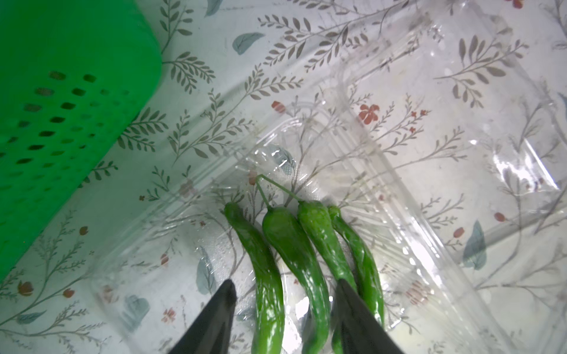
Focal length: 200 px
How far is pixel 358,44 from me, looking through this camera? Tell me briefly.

13.9 cm or so.

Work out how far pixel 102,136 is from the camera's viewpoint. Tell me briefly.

Estimated at 12.1 cm.

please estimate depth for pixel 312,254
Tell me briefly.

Looks like 12.4 cm.

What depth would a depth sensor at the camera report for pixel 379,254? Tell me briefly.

The camera is 14.3 cm from pixel 379,254.

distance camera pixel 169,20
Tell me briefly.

The depth is 13.9 cm.

